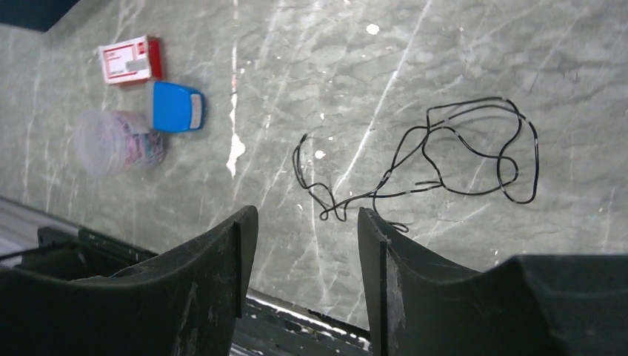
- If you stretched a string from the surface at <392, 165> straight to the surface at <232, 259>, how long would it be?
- 5.8in
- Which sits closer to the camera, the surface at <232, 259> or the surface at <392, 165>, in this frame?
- The surface at <232, 259>
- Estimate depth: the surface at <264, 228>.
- 11.1in
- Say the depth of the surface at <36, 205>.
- 17.9in
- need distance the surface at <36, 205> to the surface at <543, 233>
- 23.6in
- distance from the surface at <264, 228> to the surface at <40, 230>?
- 14.6in
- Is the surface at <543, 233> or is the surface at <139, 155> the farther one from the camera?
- The surface at <139, 155>
